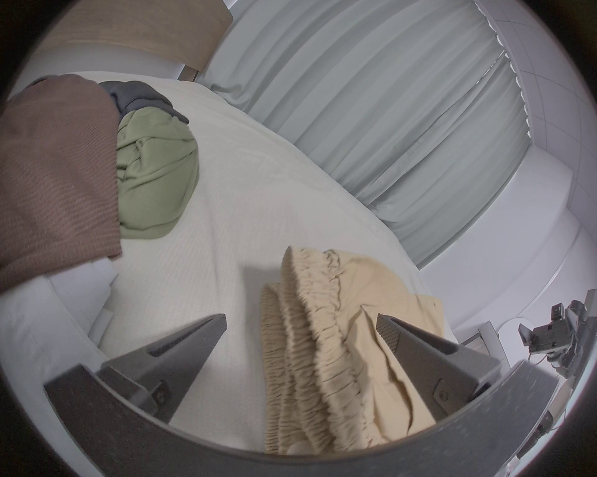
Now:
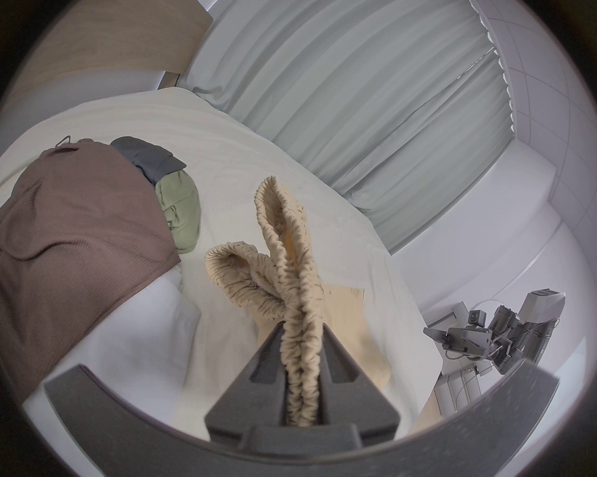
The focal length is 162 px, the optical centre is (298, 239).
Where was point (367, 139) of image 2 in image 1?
[393, 145]
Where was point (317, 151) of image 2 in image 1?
[342, 156]
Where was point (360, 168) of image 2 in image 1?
[387, 177]
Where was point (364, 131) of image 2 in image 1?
[390, 137]
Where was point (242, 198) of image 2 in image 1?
[264, 179]
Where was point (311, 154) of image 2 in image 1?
[335, 160]
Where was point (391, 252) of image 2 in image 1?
[418, 268]
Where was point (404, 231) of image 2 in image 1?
[429, 247]
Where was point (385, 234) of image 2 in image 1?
[411, 249]
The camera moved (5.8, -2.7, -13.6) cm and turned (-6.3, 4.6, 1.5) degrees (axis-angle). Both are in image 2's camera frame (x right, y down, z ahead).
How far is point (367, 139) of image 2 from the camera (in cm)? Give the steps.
Same point in image 1: (393, 145)
Lens distortion: too large to triangulate
Estimated depth ~ 106.4 cm
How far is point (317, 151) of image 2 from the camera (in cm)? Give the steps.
Same point in image 1: (342, 156)
Lens distortion: too large to triangulate
Estimated depth ~ 109.2 cm
